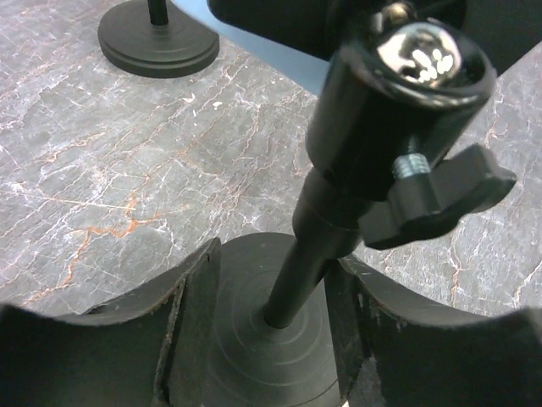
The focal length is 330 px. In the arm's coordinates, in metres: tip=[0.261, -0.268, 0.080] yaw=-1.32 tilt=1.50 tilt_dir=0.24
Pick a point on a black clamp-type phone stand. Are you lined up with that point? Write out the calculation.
Black clamp-type phone stand: pixel (241, 326)
Spot straight below the gripper: (272, 246)
Gap right in the picture ≈ -0.010 m
Gap up in the picture ≈ -0.023 m
Picture right, in the arm's axes = (cos(yaw), sin(yaw)) = (cos(-1.32), sin(-1.32)) = (0.248, -0.969)
Picture up, in the arm's axes = (-sin(yaw), cos(yaw)) = (0.969, 0.248)
Move = gap right * picture right + gap up * picture up = -0.010 * (0.248, -0.969) + (-0.023) * (0.969, 0.248) = (-0.025, 0.004) m
New position = tip + move = (0.261, -0.268) + (-0.025, 0.004) = (0.236, -0.264) m
Length of the move = sqrt((-0.025)^2 + 0.004^2) = 0.025 m
Lined up (within 0.02 m)? 0.025 >= 0.02, so no
